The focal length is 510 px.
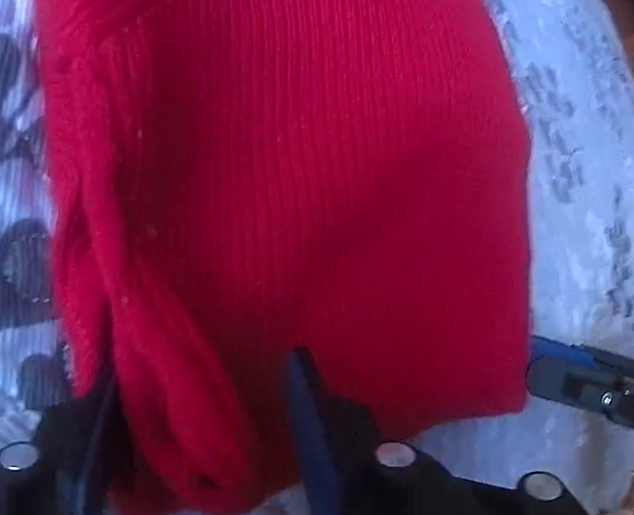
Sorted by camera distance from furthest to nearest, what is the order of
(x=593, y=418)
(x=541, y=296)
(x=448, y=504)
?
(x=593, y=418), (x=541, y=296), (x=448, y=504)

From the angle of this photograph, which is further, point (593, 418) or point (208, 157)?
point (593, 418)

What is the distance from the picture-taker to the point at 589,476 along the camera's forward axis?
38.2cm

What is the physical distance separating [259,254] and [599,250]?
0.406m

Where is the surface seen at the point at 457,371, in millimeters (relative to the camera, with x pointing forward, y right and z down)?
(179, 53, 41)

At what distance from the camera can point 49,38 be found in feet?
0.354

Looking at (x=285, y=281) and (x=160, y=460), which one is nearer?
(x=160, y=460)

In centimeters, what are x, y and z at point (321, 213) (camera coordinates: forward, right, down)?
(14.2, 0.1, -1.2)

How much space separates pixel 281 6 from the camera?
0.472 ft

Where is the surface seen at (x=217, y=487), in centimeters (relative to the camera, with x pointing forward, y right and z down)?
(10.5, -2.0, 5.2)

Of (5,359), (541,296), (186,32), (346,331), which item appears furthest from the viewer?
(541,296)

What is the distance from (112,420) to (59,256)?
0.040 m

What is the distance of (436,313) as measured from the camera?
0.566 feet

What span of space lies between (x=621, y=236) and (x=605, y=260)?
3.68 inches

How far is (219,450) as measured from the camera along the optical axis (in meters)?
0.101

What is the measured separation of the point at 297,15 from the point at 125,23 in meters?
0.058

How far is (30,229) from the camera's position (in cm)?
10.7

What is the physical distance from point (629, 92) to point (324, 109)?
0.840m

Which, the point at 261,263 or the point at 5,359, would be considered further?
the point at 261,263

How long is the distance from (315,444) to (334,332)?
0.059 meters

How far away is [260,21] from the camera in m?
0.139

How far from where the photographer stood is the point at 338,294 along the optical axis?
0.147m

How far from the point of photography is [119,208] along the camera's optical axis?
10.5 cm
